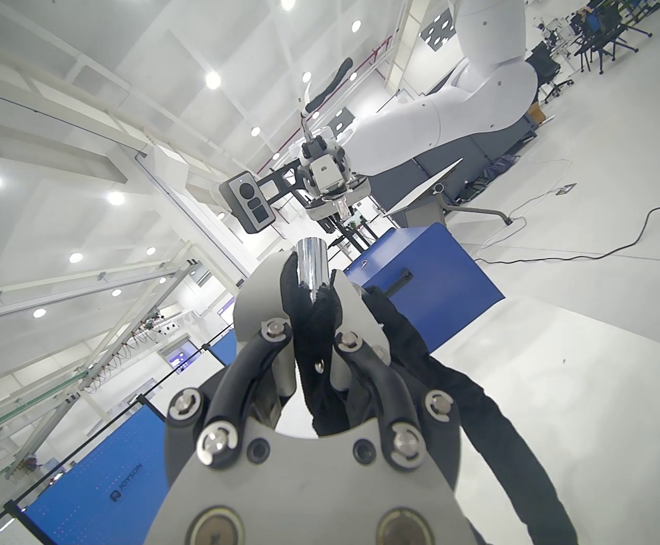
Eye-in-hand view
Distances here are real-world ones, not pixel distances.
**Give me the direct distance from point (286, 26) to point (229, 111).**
1.65 metres

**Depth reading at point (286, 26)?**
3.76 metres

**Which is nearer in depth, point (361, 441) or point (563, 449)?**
point (361, 441)

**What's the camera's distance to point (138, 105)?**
3.16 metres

